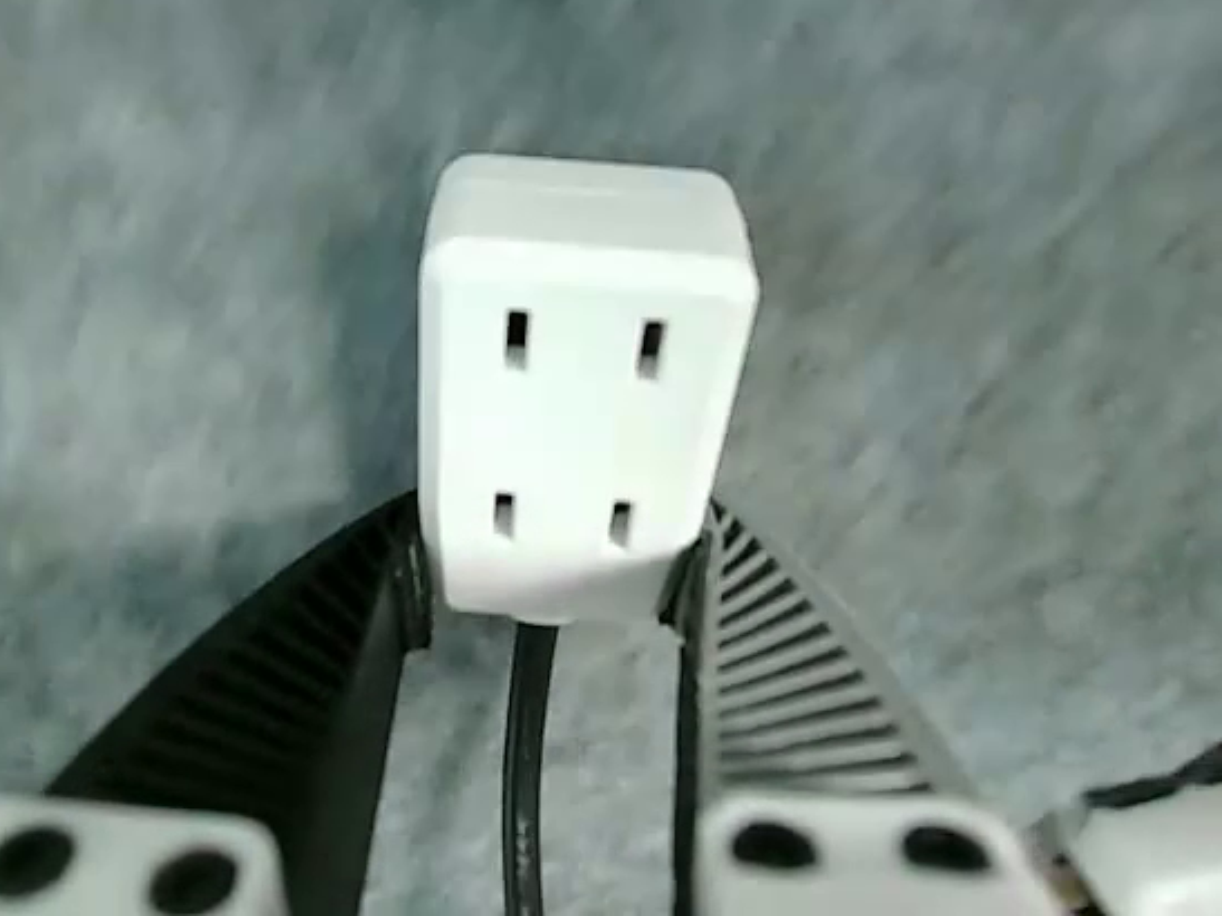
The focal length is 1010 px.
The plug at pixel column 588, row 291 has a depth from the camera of 9 centimetres.
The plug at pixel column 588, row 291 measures 3 centimetres across.
